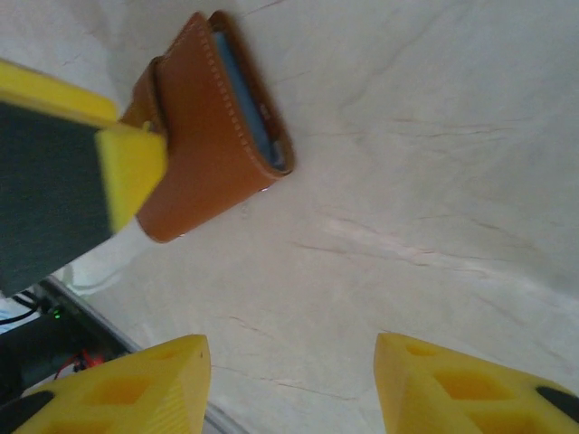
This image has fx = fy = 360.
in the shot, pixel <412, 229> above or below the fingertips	above
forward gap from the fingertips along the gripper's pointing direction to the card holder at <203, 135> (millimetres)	80
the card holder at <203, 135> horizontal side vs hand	left
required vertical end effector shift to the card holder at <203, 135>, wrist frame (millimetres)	up 38
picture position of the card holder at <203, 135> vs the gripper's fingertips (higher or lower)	higher
